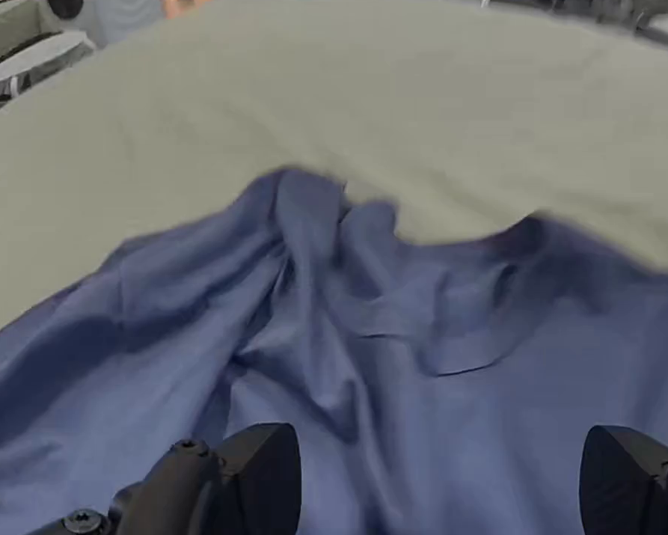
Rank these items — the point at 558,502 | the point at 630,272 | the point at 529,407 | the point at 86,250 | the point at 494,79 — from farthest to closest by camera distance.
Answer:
1. the point at 494,79
2. the point at 86,250
3. the point at 630,272
4. the point at 529,407
5. the point at 558,502

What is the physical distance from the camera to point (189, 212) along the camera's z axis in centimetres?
28.3

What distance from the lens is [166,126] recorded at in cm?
38.4

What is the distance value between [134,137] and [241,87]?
5.18 inches

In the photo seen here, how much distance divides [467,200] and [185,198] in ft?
0.64

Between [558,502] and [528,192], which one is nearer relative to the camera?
[558,502]

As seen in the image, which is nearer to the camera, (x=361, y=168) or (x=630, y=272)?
(x=630, y=272)

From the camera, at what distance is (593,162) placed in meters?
0.30

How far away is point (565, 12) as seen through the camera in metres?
2.71

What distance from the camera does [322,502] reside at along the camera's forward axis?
0.14 m

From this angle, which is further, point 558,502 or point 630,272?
point 630,272

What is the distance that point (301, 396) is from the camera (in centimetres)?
16.8

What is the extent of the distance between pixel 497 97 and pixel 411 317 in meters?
0.32

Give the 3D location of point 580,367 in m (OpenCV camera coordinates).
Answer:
(0.103, 0.045, 0.157)

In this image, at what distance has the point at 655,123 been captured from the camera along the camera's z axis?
1.166ft

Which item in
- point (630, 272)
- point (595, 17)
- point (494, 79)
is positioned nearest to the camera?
point (630, 272)

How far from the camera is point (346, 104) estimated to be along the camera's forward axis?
0.39m

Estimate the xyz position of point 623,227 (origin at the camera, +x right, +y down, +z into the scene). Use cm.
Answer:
(19.3, -2.6, 23.8)

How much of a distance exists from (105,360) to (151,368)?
0.091ft

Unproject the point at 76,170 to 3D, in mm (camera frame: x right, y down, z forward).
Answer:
(-238, -80, 342)

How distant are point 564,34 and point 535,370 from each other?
2.420 feet

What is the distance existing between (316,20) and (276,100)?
0.35 metres

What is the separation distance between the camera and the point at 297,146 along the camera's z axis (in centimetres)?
33.4
